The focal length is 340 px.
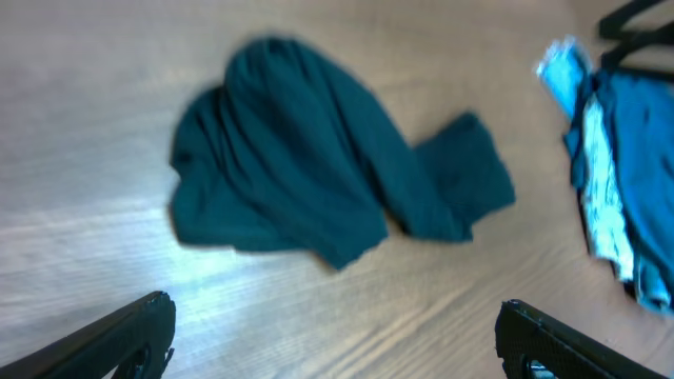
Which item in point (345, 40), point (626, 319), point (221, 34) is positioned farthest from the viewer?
point (626, 319)

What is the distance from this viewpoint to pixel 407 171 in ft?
1.148

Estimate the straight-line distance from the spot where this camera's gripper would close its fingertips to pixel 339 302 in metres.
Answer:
0.249

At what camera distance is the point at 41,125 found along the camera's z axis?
0.848 feet

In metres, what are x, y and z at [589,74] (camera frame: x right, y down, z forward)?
(0.542, -0.251, 0.731)

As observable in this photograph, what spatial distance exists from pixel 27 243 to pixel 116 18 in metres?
0.207

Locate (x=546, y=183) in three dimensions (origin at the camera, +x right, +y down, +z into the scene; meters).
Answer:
(0.343, -0.011, 0.560)

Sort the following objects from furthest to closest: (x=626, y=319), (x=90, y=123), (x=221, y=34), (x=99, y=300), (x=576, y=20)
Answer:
(x=576, y=20) > (x=626, y=319) > (x=221, y=34) > (x=90, y=123) > (x=99, y=300)

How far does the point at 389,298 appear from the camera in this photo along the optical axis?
0.359 metres

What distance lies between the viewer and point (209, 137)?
0.981 ft

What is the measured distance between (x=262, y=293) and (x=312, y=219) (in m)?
0.078

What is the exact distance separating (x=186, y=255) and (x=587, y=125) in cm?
70.8

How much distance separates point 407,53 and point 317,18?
0.459 ft

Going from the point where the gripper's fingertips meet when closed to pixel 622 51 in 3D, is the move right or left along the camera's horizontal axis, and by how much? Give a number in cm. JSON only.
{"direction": "right", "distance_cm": 22.3}

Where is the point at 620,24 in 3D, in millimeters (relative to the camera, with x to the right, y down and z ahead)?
(184, -108, 220)

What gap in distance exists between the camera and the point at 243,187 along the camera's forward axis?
0.975 ft

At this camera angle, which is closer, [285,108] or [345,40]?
[285,108]

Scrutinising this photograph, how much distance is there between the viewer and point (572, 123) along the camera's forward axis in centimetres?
66.3

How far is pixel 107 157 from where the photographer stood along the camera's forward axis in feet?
0.897

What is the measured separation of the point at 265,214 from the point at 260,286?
0.210ft

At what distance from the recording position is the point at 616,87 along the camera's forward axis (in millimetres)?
654

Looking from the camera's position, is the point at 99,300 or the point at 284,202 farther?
the point at 284,202

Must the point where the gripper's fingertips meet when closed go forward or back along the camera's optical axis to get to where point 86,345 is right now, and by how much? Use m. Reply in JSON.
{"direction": "back", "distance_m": 0.032}

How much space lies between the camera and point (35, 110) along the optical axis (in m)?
0.259

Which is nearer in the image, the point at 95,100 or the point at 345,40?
the point at 95,100

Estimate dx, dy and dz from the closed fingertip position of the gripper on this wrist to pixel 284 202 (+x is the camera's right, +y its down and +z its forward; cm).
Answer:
(-4.7, -2.3, 21.3)

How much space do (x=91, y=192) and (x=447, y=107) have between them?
0.436 m
